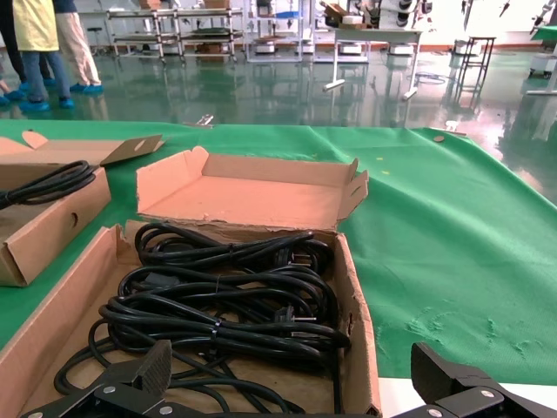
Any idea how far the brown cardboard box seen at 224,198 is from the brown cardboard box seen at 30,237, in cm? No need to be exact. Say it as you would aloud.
twenty-two centimetres
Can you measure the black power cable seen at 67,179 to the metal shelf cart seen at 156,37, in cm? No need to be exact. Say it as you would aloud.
five hundred forty-six centimetres
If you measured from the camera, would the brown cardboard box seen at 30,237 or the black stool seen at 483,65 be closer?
the brown cardboard box
